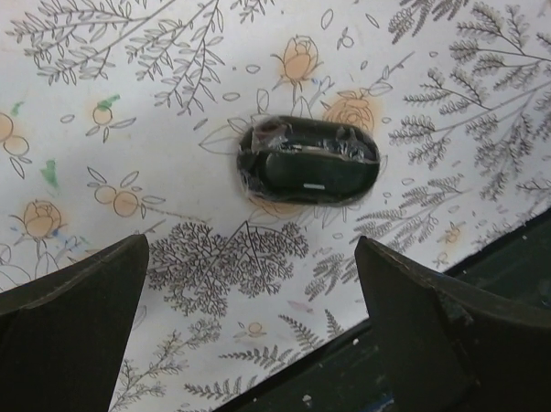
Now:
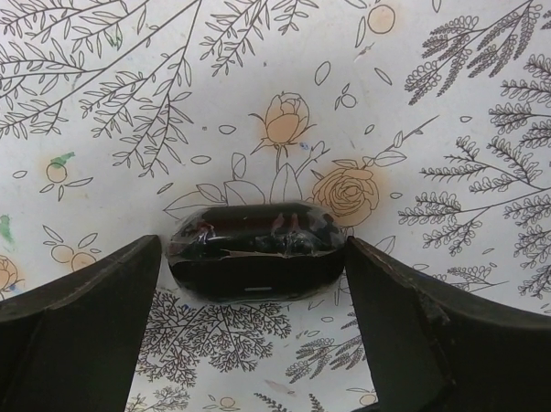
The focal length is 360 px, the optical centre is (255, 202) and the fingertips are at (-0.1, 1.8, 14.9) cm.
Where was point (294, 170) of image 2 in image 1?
[307, 102]
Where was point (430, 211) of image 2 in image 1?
[412, 132]
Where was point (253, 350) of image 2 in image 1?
[276, 272]
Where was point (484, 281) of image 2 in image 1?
[455, 190]
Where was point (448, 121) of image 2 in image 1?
[421, 56]
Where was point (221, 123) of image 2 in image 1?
[247, 64]
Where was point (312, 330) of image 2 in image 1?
[326, 247]
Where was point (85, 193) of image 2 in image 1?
[128, 133]
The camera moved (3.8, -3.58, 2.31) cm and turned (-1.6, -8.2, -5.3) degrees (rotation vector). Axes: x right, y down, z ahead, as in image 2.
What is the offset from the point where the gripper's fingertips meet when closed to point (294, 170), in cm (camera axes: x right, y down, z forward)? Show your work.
In image 1: (307, 102)
Lens distortion: small
Corrected for the turn = (307, 102) rotated by (1.6, 8.2, 5.3) degrees = (372, 95)
Shift in x = 372 - 294 = 78 px
Pixels from centre = 372 - 255 = 117 px
Depth = (focal length × move right - pixels from centre × move ahead) / shift = (360 × 3.8 - 117 × 2.31) / 78 = (1368 - 270.27) / 78 = 1097.73 / 78 = 14.1 cm
Right of the camera = (x - centre x) × depth / focal length = (294 - 255) × 14.1 / 360 = 1.5 cm
Down from the camera = (y - centre y) × depth / focal length = (170 - 202) × 14.1 / 360 = -1.3 cm
From the fingertips = (right, down, depth) - fingertips = (1.5, -1.3, 14.1) - (-0.1, 1.8, 14.9) = (1.6, -3.1, -0.8) cm
Between the fingers? no
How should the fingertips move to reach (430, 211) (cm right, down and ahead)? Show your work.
In image 1: (412, 132)
Lens distortion: small
Corrected for the turn = (412, 132) rotated by (1.6, 8.2, 5.3) degrees = (486, 134)
Shift in y = 134 - 211 = -77 px
Pixels from centre = 134 - 202 = -68 px
Depth = (focal length × move down - pixels from centre × move ahead) / shift = (360 × (-3.58) - (-68) × 2.31) / (-77) = (-1288.8 - (-157.08)) / (-77) = -1131.72 / (-77) = 14.7 cm
Right of the camera = (x - centre x) × depth / focal length = (430 - 255) × 14.7 / 360 = 7.1 cm
Down from the camera = (y - centre y) × depth / focal length = (211 - 202) × 14.7 / 360 = 0.4 cm
From the fingertips = (right, down, depth) - fingertips = (7.1, 0.4, 14.7) - (-0.1, 1.8, 14.9) = (7.2, -1.4, -0.2) cm
Between the fingers? no
